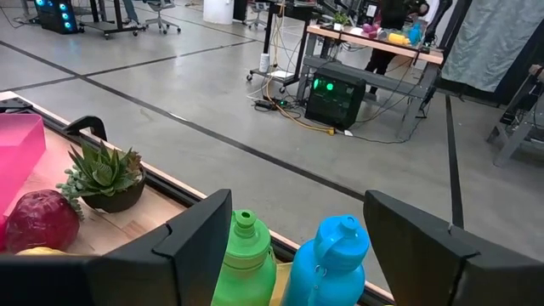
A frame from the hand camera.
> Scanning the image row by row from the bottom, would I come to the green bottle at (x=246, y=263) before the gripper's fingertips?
yes
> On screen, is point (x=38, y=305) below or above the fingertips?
below
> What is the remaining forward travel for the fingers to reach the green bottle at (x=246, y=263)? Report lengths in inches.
3.3 in
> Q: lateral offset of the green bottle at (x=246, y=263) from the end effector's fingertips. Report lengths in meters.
0.031 m left
